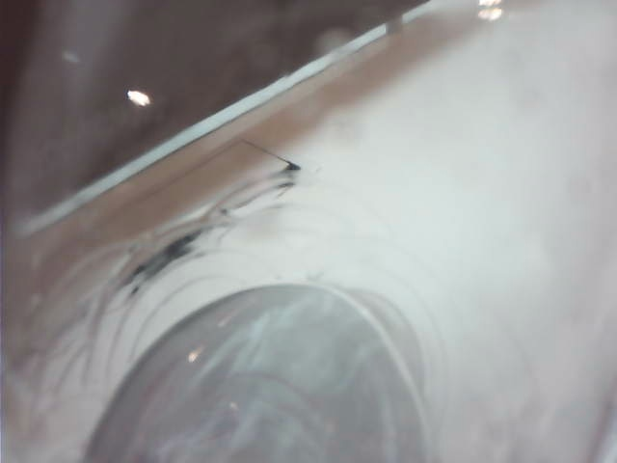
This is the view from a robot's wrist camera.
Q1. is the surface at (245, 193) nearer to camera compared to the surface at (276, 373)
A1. No

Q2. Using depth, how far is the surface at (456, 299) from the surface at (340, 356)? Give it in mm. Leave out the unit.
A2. 78

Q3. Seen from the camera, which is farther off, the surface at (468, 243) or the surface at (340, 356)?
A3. surface at (468, 243)

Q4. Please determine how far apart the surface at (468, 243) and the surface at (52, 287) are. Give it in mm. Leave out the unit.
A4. 311

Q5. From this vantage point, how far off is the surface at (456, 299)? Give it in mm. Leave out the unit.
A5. 267

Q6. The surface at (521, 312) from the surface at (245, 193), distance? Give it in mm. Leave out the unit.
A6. 241

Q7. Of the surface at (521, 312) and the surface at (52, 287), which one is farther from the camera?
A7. surface at (52, 287)

